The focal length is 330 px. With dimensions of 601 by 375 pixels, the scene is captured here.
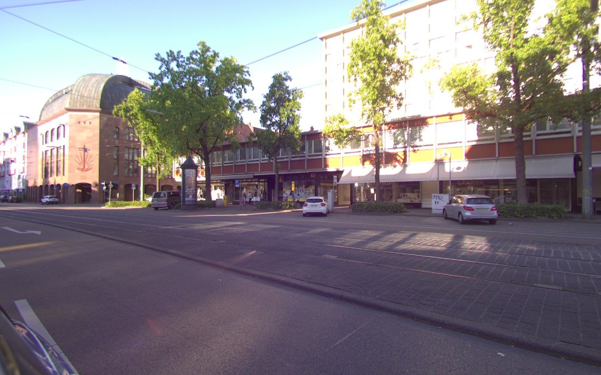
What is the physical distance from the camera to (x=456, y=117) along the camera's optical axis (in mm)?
26092

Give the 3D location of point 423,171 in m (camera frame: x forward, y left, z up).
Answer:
(27.42, -10.36, 1.32)

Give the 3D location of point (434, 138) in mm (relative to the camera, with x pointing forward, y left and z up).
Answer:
(27047, -11187, 3992)

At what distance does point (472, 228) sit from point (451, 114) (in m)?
13.5

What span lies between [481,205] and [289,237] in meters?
11.8

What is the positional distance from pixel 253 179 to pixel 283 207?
525 inches

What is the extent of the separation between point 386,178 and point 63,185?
58377 millimetres

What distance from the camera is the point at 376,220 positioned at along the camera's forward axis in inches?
811

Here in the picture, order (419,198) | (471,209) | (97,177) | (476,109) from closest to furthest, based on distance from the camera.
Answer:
(471,209) < (476,109) < (419,198) < (97,177)

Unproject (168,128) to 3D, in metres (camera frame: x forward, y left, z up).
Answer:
(38.04, 15.46, 6.69)

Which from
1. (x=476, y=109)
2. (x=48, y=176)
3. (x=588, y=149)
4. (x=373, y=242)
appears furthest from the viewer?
(x=48, y=176)

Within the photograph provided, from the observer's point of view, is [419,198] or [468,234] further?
[419,198]

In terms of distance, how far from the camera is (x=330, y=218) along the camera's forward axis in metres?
22.9

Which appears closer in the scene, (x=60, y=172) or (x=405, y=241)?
(x=405, y=241)

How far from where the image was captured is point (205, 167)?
37.9m

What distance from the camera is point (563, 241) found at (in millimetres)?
10436

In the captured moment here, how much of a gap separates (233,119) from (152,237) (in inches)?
945

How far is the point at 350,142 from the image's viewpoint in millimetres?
28325

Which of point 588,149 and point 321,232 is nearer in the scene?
point 321,232

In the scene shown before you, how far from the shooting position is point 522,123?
18.7m

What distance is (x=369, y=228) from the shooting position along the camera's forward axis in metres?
14.5

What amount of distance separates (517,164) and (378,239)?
19.2 meters

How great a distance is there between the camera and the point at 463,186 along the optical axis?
32604 mm
